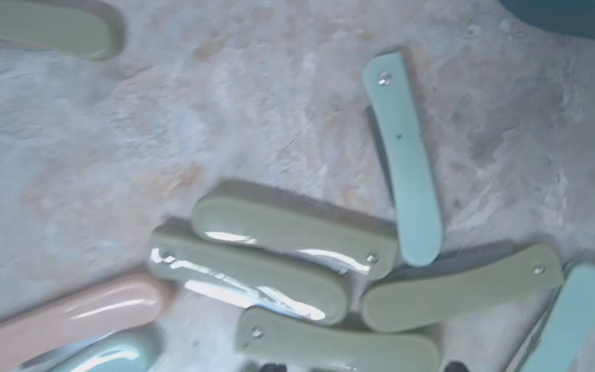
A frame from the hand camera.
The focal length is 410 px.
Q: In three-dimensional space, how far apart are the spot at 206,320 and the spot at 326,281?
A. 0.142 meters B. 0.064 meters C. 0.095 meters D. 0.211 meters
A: B
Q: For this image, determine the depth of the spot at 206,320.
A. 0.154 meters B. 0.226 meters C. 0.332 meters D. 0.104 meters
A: B
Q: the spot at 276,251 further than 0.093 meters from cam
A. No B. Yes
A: B
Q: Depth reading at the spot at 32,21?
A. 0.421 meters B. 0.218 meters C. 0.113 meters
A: B
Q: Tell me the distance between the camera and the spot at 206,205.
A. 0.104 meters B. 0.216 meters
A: B
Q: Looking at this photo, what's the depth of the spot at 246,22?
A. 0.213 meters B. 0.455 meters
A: A
